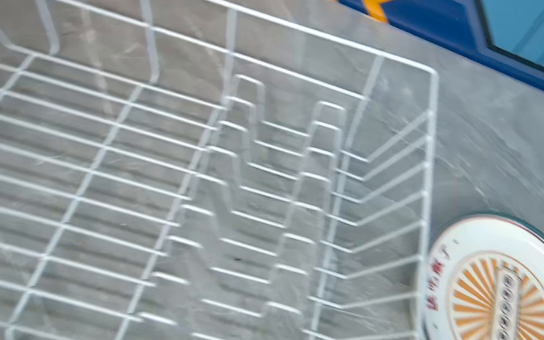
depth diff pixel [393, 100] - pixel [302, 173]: 6 centimeters
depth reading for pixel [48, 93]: 45 centimeters
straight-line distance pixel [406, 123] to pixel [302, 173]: 15 centimeters
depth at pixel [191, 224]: 40 centimeters
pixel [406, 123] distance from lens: 47 centimeters
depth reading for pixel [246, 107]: 46 centimeters
